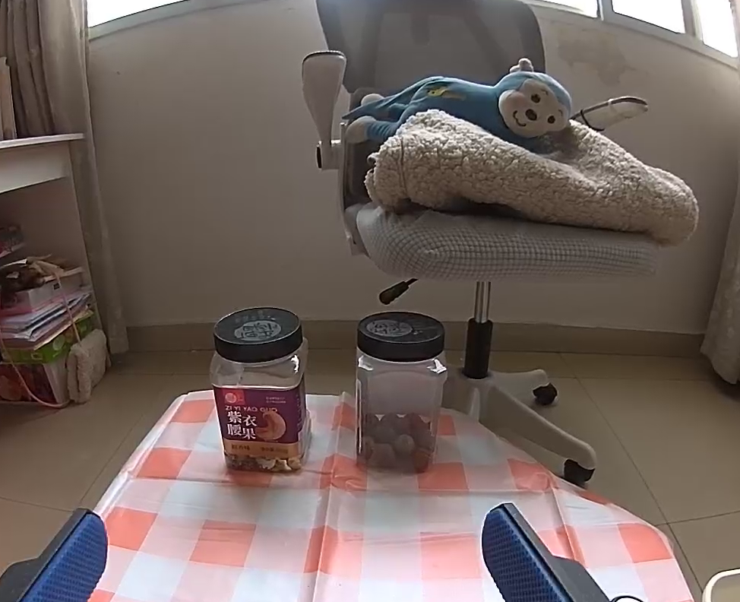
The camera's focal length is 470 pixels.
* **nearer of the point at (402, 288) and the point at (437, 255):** The point at (437, 255).
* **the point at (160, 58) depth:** 45.4 in.
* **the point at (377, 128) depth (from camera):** 30.3 in.
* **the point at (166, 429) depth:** 22.4 in.
